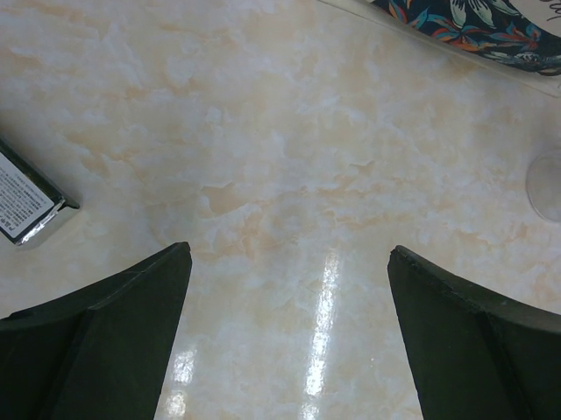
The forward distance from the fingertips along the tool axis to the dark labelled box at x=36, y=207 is 3.0 inches.
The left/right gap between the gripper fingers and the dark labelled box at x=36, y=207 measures 7.1 inches left.
